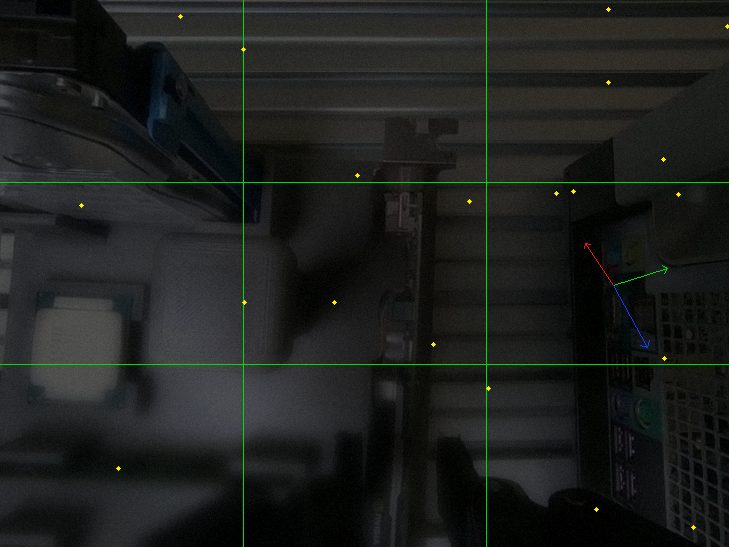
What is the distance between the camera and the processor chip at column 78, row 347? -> 21 centimetres
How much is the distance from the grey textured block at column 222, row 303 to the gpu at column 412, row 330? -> 8 centimetres
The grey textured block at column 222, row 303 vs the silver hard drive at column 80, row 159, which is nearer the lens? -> the grey textured block
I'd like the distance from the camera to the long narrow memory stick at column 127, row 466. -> 21 centimetres
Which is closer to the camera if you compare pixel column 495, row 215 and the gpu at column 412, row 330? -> the gpu at column 412, row 330
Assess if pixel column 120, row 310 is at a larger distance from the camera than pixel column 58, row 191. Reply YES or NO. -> YES
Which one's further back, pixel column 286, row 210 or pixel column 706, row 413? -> pixel column 286, row 210
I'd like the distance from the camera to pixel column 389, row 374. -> 16 centimetres
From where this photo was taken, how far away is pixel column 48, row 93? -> 9 centimetres
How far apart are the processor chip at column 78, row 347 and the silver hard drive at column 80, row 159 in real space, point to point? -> 13 centimetres
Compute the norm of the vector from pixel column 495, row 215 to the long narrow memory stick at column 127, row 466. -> 22 centimetres
